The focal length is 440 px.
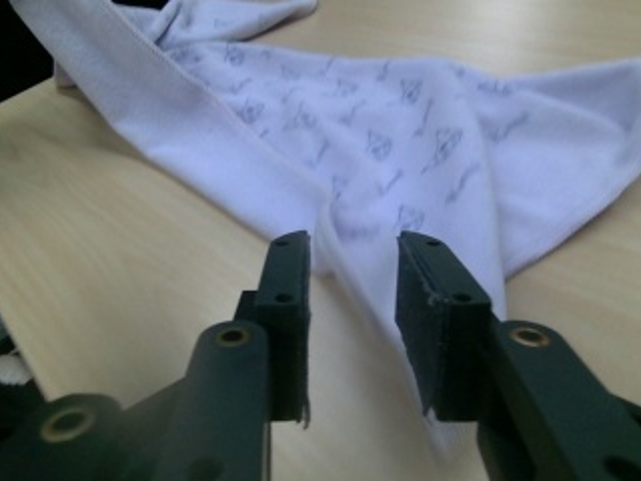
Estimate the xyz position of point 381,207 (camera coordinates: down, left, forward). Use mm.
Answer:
(-17, -32, 230)

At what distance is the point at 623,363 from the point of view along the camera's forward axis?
0.171 m

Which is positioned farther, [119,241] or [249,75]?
[249,75]

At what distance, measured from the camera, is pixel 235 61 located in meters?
0.388

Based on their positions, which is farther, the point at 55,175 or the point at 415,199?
the point at 55,175

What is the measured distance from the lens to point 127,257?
0.879 feet

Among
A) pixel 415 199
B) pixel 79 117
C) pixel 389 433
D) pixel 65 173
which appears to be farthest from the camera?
pixel 79 117

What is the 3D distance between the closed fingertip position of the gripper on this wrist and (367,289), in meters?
0.095

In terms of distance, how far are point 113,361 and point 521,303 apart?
0.198 metres

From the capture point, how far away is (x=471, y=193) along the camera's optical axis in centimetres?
20.8

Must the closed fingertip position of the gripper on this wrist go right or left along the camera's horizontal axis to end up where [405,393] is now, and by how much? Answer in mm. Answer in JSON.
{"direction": "right", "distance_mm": 27}

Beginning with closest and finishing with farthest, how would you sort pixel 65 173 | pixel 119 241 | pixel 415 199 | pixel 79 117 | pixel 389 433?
pixel 389 433, pixel 415 199, pixel 119 241, pixel 65 173, pixel 79 117

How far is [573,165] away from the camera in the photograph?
0.220 m

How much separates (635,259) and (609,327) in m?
0.042

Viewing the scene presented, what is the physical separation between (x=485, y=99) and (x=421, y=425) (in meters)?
0.200

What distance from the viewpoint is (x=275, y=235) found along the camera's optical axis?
250 millimetres

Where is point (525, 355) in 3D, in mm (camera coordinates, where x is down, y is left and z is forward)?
(16, -29, 62)

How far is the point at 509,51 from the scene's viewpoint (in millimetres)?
351

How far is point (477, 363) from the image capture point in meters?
0.073

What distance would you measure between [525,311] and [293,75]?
26.3 centimetres

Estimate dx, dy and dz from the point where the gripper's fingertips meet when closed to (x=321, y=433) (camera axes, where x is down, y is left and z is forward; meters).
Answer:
(0.069, 0.007, 0.061)

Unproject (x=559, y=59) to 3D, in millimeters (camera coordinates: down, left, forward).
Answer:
(-137, -181, 329)

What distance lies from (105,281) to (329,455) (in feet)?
0.556

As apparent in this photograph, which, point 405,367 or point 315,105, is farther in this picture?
point 315,105

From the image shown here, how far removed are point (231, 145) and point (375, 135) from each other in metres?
0.104

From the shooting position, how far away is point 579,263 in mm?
205

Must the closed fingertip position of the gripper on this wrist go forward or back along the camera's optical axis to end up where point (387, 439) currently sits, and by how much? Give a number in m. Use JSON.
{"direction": "forward", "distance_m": 0.055}
